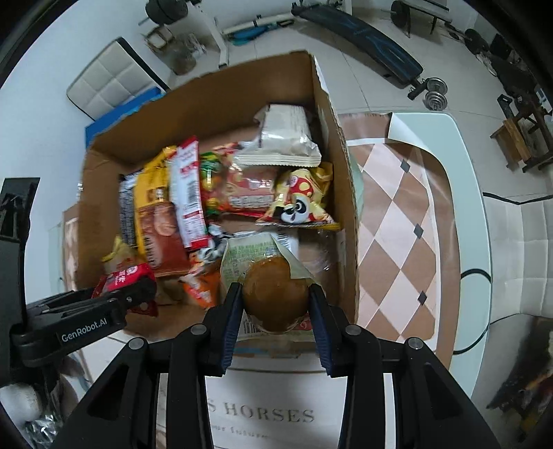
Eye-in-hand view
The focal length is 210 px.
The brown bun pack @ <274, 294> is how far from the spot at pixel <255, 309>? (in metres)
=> 0.013 metres
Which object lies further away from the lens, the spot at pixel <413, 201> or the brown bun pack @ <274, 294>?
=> The spot at pixel <413, 201> is deeper.
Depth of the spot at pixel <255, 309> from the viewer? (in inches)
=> It's 4.1 inches away.
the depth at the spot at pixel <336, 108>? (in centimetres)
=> The camera is 98.8 centimetres from the spot at pixel <336, 108>.
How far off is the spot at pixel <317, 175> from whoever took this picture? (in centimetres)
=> 18.9 centimetres from the camera.
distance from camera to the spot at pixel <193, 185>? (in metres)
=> Estimated at 0.226 metres.
